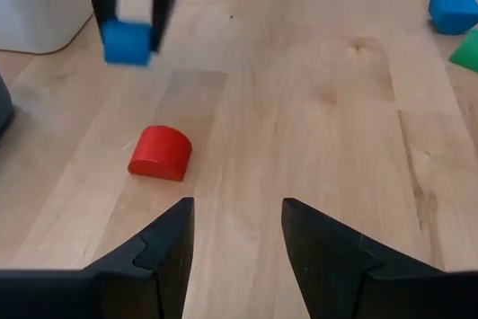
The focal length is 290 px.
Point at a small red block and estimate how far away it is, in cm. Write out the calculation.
Location: (160, 157)
Opposite edges: (137, 146), (188, 161)
Size in pixels = √((188 - 137)² + (161 - 146)²) = 53 px
Real size ≈ 3.5 cm
Distance from the camera = focal length × real size / size in pixels = 290 × 3.5 / 53 = 19.2 cm
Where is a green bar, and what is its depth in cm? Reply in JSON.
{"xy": [473, 55], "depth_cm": 24.6}
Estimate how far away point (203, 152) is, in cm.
21.0
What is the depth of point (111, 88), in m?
0.252
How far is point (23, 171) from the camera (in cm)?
20.5
